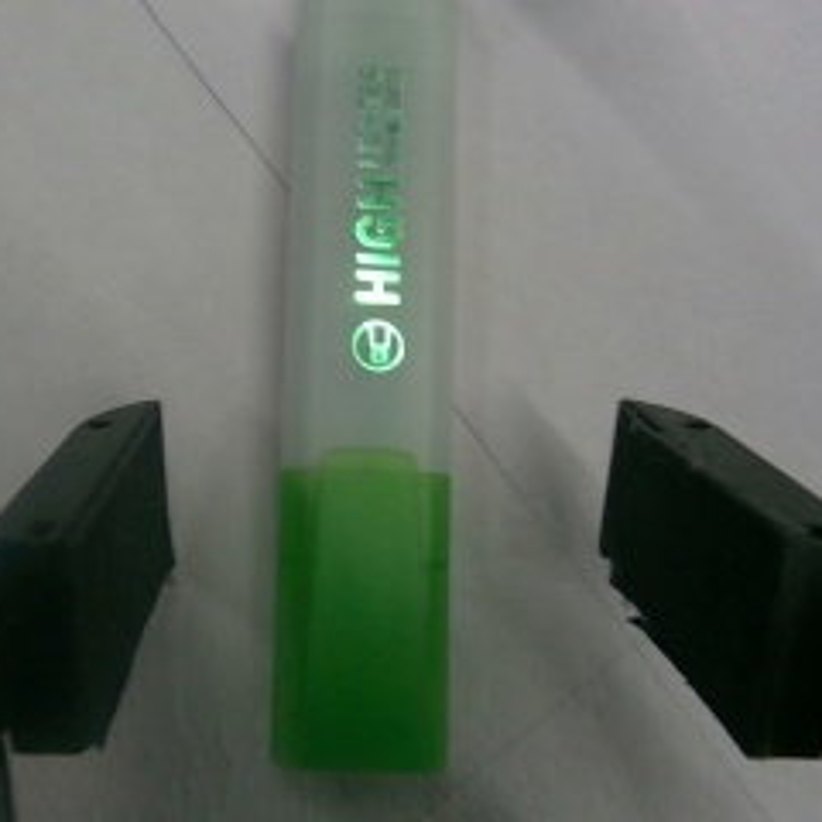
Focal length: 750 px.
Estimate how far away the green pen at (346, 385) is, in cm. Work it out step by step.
Actual size ≈ 2.3 cm
Edge pixels: (281, 384), (448, 387)
Apparent size = √((448 - 281)² + (387 - 384)²) = 167 px
Distance = focal length × actual size / apparent size = 750 × 2.3 / 167 = 10.3 cm
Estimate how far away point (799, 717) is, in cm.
6.7
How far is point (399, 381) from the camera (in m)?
0.102
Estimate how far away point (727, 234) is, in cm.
12.2
